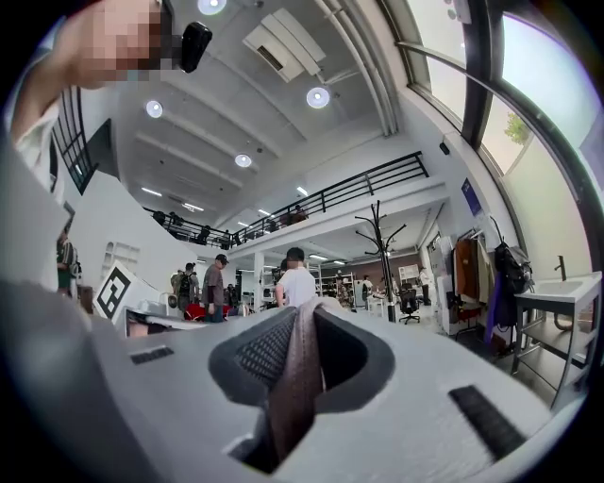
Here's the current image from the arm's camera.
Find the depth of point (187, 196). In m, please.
6.79 m

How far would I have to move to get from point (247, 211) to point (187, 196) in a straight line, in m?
4.00 m

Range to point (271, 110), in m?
3.51 m

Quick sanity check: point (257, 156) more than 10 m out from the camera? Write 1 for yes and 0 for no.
0

